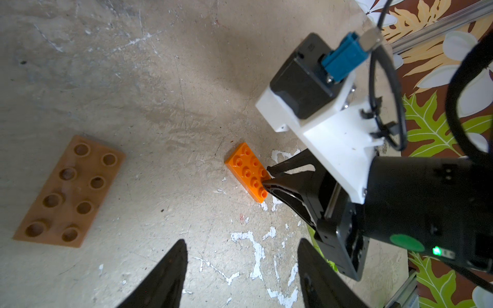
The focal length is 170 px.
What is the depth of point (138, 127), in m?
0.145
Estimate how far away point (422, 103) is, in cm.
58.4
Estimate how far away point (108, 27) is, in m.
0.138
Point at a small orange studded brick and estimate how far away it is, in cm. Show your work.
Position in the image: (245, 166)
Opposite edges: (234, 152), (267, 193)
Span in the image = √((267 - 234)² + (193 - 152)²) = 53 px
Physical span ≈ 6.1 cm
Distance = focal length × physical span / span in the image = 170 × 6.1 / 53 = 19.6 cm
